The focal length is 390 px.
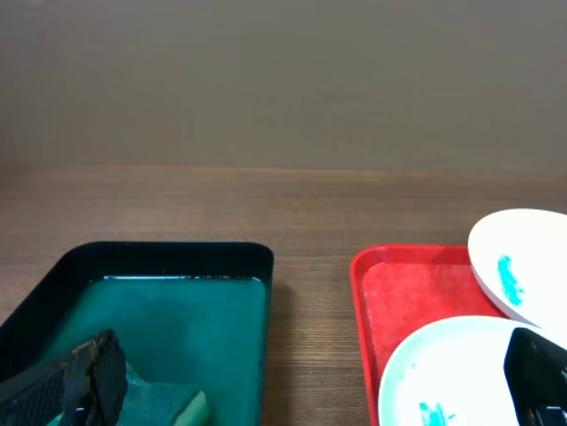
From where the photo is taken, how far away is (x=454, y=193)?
537 millimetres

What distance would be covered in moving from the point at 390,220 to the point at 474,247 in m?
0.128

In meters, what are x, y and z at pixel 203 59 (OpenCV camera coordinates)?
(-0.109, -0.211, 0.539)

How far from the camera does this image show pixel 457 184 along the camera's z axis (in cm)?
56.4

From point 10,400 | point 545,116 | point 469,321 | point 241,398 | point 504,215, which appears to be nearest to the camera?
point 10,400

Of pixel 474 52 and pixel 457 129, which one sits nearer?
pixel 474 52

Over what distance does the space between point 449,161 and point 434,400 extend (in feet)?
1.419

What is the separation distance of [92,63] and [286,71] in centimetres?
26.8

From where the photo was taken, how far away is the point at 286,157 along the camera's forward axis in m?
0.608

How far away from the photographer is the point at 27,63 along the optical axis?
1.830ft

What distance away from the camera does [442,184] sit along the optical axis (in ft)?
1.852

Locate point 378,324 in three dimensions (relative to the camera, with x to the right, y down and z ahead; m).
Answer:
(0.081, 0.095, 0.320)

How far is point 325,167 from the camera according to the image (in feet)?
2.007

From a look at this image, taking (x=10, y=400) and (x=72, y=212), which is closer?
(x=10, y=400)

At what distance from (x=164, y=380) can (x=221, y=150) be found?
1.289 ft

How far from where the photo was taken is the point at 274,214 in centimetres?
48.8

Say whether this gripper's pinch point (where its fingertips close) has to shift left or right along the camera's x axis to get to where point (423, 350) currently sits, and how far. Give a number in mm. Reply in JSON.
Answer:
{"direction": "right", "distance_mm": 98}

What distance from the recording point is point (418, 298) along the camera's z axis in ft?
1.135

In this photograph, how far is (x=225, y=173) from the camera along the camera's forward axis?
23.47 inches

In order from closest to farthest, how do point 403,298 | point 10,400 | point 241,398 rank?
1. point 10,400
2. point 241,398
3. point 403,298

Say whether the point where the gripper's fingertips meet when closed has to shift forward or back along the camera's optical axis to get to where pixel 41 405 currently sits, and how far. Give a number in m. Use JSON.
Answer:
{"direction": "back", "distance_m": 0.023}

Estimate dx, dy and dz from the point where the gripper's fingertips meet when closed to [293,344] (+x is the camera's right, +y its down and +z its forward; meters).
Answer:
(0.001, 0.072, 0.213)

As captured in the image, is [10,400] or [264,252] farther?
[264,252]

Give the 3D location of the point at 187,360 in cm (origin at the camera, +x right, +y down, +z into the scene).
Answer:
(-7.1, 11.0, 29.3)

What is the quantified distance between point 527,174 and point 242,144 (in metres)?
0.463

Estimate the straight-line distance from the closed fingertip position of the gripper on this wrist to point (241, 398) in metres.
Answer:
0.197

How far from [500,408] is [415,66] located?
44.1 cm
